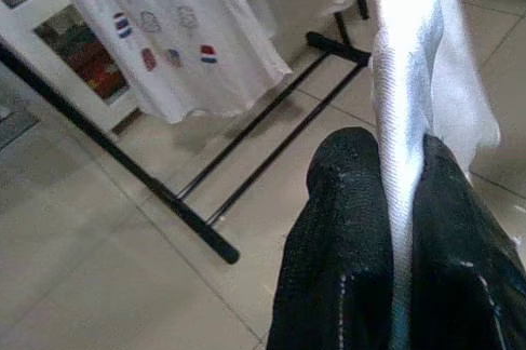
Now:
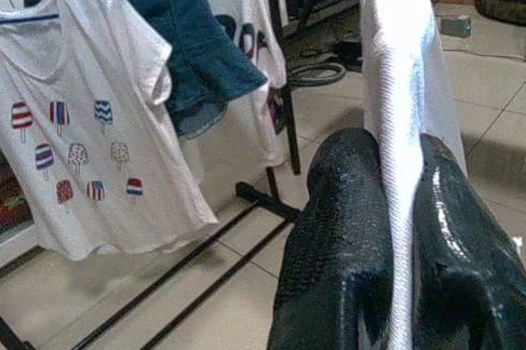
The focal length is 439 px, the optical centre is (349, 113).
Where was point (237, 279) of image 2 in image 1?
[319, 121]
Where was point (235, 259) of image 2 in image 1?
[314, 104]
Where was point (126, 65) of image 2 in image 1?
out of view
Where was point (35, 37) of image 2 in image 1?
out of view
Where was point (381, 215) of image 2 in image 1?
on the gripper
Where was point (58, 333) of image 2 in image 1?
[177, 172]
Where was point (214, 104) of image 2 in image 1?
out of view
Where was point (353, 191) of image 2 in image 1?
on the gripper
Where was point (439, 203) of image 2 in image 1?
on the gripper
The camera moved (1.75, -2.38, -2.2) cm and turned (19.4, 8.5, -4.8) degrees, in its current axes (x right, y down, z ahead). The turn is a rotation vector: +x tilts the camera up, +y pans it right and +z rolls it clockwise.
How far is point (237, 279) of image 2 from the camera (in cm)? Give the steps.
Match in image 1: (319, 121)
Lens distortion: small
Corrected for the turn = (319, 121) rotated by (-19.4, -8.5, 4.8) degrees = (240, 273)
Parallax in y = 273 - 279 = -6 px, too small to triangulate
Depth ≈ 111.9 cm
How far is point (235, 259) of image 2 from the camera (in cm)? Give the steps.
Match in image 1: (314, 104)
Lens distortion: small
Corrected for the turn = (314, 104) rotated by (-19.4, -8.5, 4.8) degrees = (237, 253)
Parallax in y = 253 - 259 = -6 px, too small to triangulate
Depth ≈ 117.7 cm
